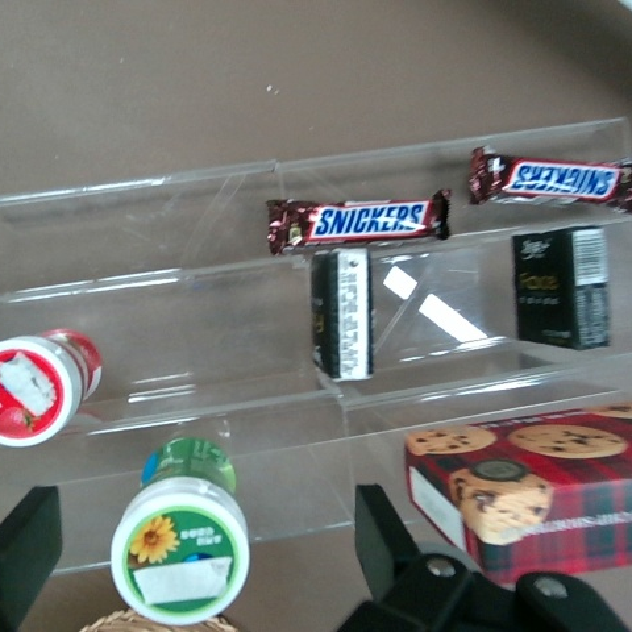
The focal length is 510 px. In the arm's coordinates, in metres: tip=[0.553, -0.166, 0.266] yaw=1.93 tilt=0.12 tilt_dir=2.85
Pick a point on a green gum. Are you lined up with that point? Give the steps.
Green gum: at (181, 547)
Spot straight below the gripper: (209, 369)
Error right in the picture ≈ -0.012 m
Error up in the picture ≈ -0.037 m
Picture right, in the arm's axes = (cos(yaw), sin(yaw)) = (cos(1.93), sin(1.93)) = (-0.352, 0.936)
Picture up, in the arm's axes = (-sin(yaw), cos(yaw)) = (-0.936, -0.352)
Move = error right × picture right + error up × picture up = -0.012 × (-0.352, 0.936) + (-0.037) × (-0.936, -0.352) = (0.039, 0.002) m
Goal = tip + move = (0.553, -0.166) + (0.039, 0.002) = (0.592, -0.164) m
Distance to move = √(0.039² + 0.002²) = 0.039 m
Lined up (within 0.02 m)? 0.039 ≥ 0.02, so no
